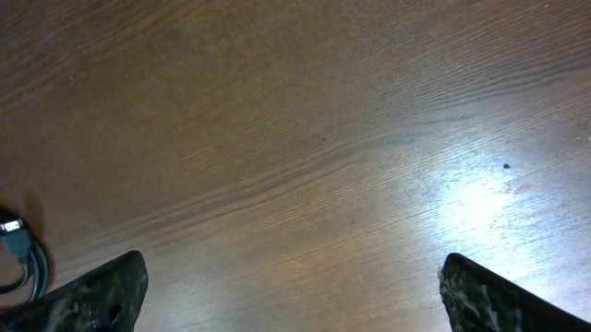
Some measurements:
Find the depth of point x=271, y=219.
Answer: About 29.3 centimeters.
Which sits closer to the camera, point x=368, y=34 or point x=416, y=167, in this frame?
Answer: Point x=368, y=34.
Between point x=338, y=68 and point x=368, y=34, how far is it?
Answer: About 3.4 centimeters.
Say the depth of point x=553, y=237.
Answer: About 29.6 centimeters.
Who is nearer to the camera, point x=353, y=169 or point x=398, y=317?
Answer: Point x=353, y=169.
Work out how far point x=338, y=68 is from the camera's viewpoint.
Answer: About 24.4 centimeters.
